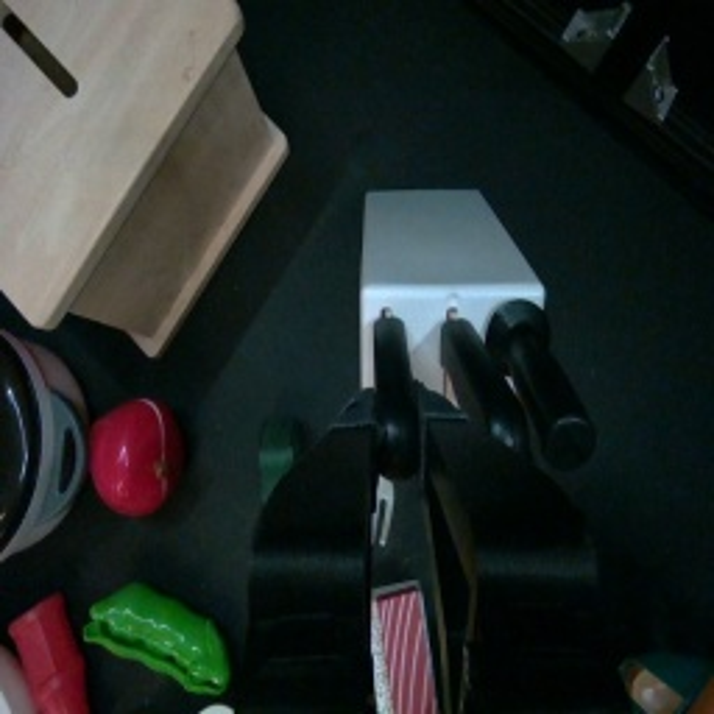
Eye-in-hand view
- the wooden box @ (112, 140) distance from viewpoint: 20.1 centimetres
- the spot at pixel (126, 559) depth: 29.7 centimetres
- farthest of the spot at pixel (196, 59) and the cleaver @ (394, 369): The spot at pixel (196, 59)
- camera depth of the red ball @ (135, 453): 25.7 centimetres
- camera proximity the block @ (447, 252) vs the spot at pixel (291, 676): The spot at pixel (291, 676)
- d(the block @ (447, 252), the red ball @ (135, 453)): 19.7 centimetres
